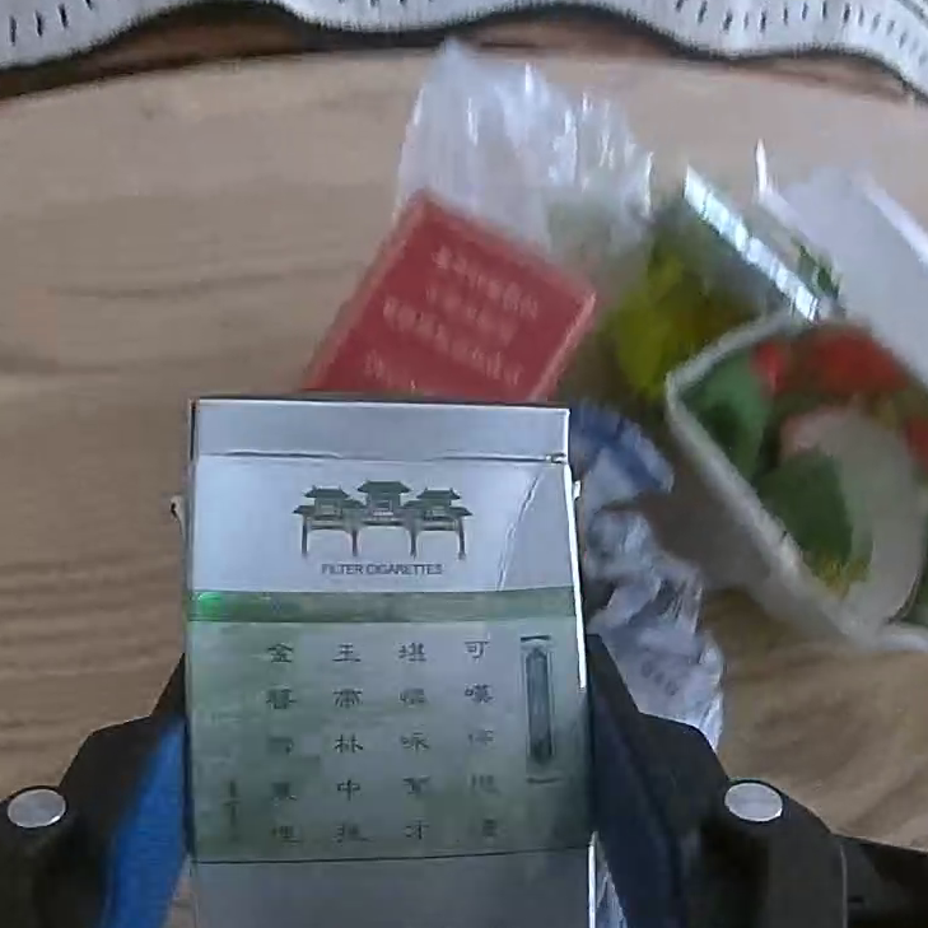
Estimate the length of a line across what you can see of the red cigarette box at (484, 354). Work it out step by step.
Real span ≈ 5.4 cm
Opposite edges: (358, 286), (554, 392)
Span in pixels = √((554 − 358)² + (392 − 286)²) = 223 px
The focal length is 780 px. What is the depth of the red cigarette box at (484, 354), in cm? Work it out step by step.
Depth = focal length × real span / span in pixels = 780 × 5.4 / 223 = 18.9 cm
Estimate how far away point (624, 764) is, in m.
0.091
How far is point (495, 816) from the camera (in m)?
0.099
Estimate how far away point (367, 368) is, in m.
0.187
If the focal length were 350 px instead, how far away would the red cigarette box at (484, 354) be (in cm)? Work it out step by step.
Depth = focal length × real span / span in pixels = 350 × 5.4 / 223 = 8.5 cm
